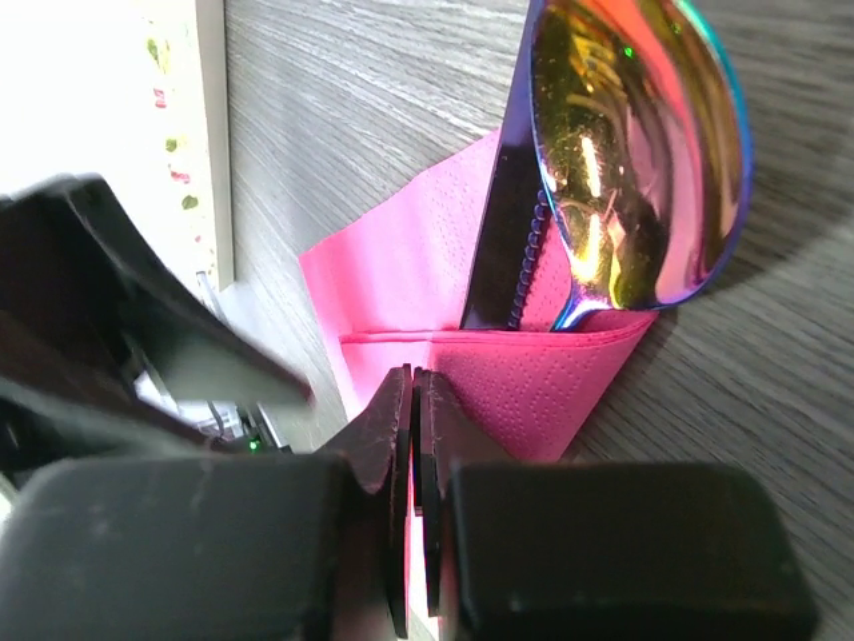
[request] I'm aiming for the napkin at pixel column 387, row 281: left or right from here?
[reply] left
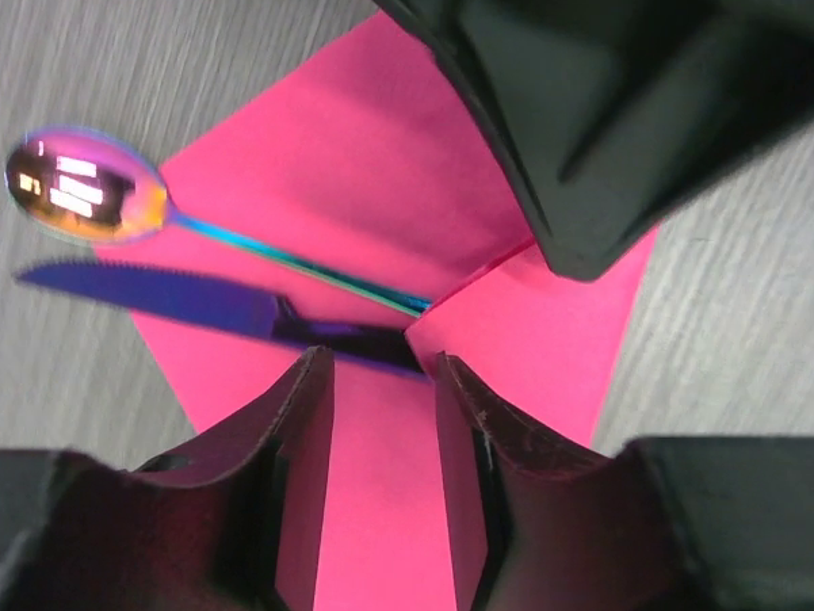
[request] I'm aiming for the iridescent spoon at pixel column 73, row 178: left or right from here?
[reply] left
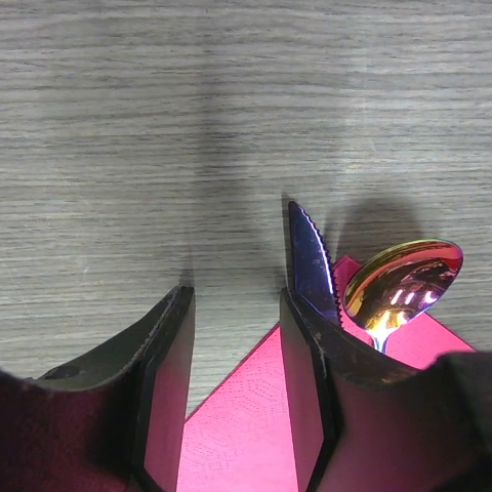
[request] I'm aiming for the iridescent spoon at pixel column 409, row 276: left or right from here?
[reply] right
